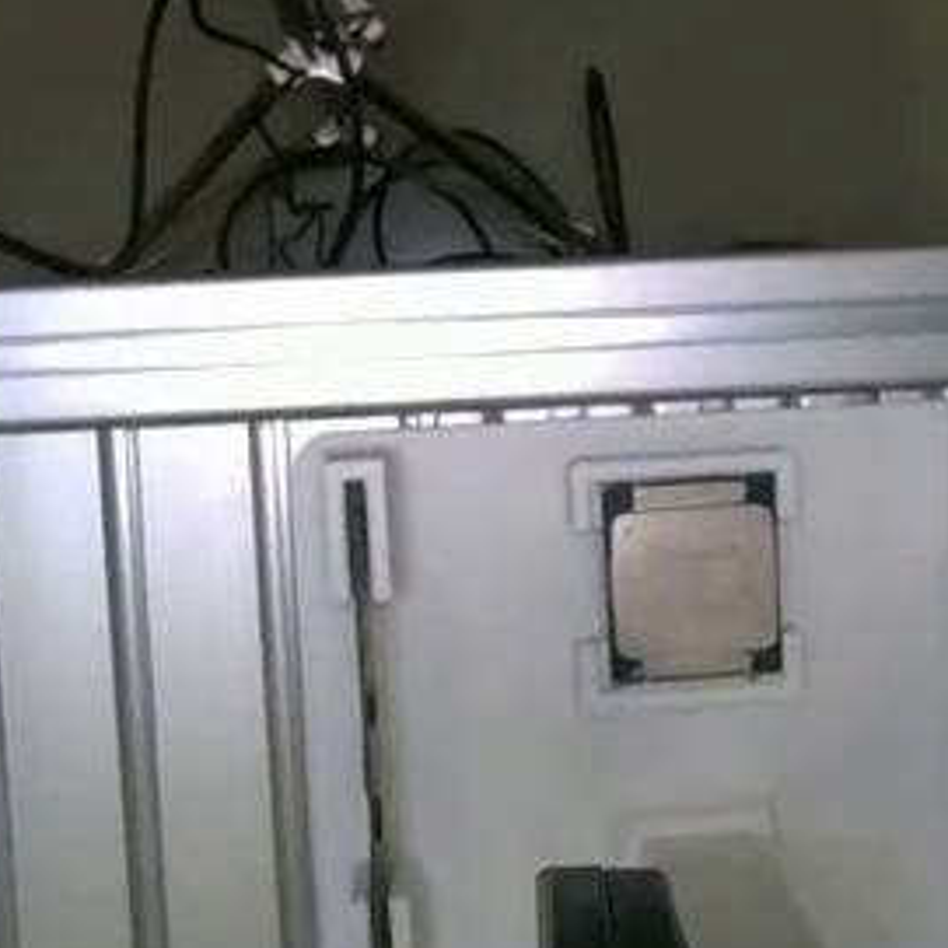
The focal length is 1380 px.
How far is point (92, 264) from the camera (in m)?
1.158
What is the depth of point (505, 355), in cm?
36.4
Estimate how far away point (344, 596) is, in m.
0.333
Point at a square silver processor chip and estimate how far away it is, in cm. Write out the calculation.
Location: (690, 540)
Edge pixels: (687, 479), (698, 675)
Apparent size = √((698 − 687)² + (675 − 479)²) = 196 px
Physical size ≈ 5.0 cm
Depth = focal length × physical size ÷ apparent size = 1380 × 5.0 ÷ 196 = 35.2 cm
